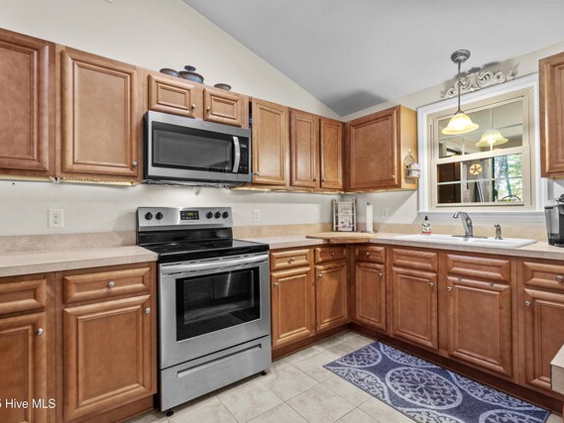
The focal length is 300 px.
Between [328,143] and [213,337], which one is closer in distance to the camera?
[213,337]

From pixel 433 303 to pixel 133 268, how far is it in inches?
84.2

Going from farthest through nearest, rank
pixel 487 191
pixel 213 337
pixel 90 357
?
pixel 487 191
pixel 213 337
pixel 90 357

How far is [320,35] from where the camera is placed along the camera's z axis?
103 inches

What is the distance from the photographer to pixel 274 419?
1770 millimetres

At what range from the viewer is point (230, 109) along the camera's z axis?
247 cm

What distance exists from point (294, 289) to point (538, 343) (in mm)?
1605

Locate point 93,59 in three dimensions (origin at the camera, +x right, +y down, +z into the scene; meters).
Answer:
(-1.19, -0.96, 1.92)

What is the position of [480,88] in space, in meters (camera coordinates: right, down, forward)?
(1.73, -1.07, 2.63)

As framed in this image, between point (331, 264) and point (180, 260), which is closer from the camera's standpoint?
point (180, 260)

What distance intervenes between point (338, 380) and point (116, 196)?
6.91ft

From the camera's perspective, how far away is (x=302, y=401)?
1.93m

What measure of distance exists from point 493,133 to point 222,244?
2531 millimetres

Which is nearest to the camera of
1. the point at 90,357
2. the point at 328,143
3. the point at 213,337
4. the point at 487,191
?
the point at 90,357

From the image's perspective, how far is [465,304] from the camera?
7.04 feet

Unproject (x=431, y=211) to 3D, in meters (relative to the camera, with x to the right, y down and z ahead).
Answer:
(1.46, 0.00, 2.96)

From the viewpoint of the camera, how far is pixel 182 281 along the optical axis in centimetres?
189

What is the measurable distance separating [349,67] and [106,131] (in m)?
2.21

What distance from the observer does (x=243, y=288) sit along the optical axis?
218cm

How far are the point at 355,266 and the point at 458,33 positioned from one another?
6.80 ft

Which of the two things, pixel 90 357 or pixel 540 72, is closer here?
pixel 90 357

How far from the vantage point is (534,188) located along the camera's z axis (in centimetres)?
237

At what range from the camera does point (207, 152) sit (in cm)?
231
